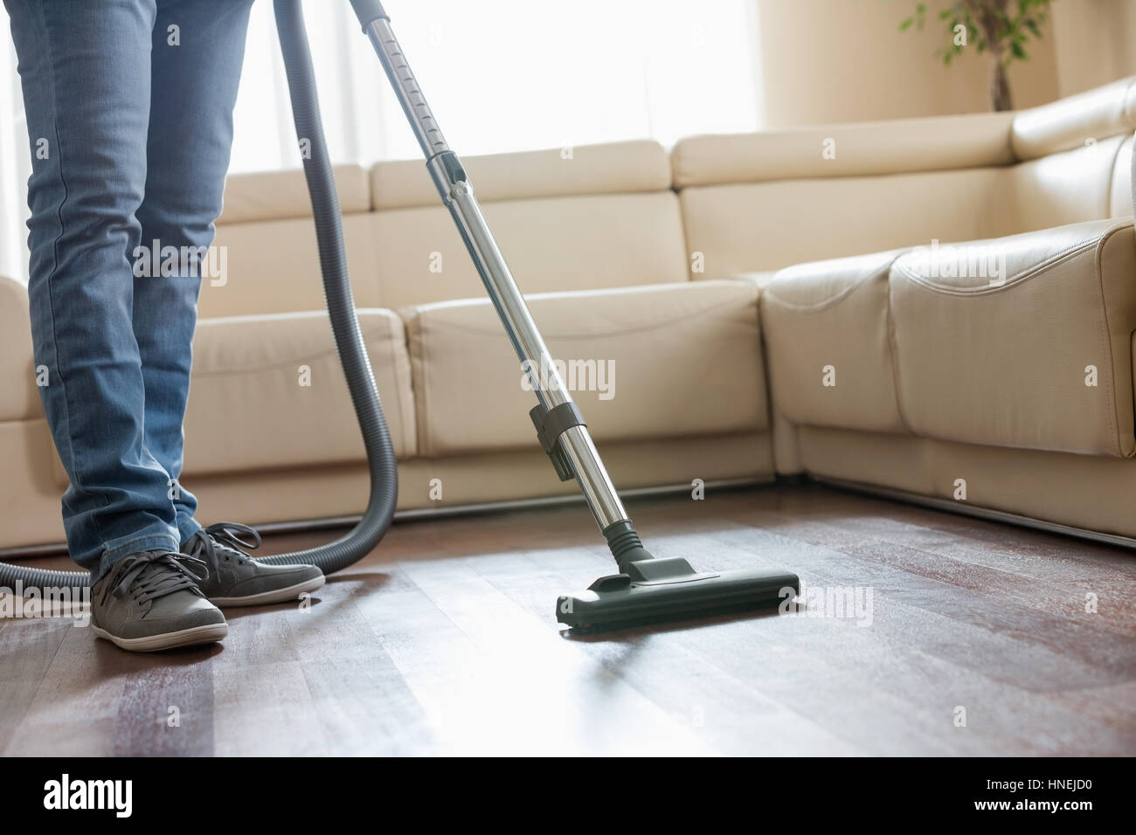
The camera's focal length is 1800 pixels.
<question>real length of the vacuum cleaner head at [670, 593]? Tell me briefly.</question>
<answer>It's about 0.29 m long.</answer>
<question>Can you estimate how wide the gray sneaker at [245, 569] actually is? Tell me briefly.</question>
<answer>I'd say 0.10 m.</answer>
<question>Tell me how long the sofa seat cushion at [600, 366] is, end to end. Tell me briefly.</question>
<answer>Estimated 0.62 m.</answer>
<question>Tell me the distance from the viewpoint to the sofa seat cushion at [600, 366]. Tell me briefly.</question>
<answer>I'd say 3.25 m.</answer>
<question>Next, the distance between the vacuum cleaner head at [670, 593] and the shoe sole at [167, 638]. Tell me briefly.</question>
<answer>I get 0.60 m.</answer>
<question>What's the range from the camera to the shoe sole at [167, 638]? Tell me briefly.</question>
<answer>About 2.15 m from the camera.</answer>
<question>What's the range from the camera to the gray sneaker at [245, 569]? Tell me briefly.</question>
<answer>The camera is 2.44 m from the gray sneaker at [245, 569].</answer>
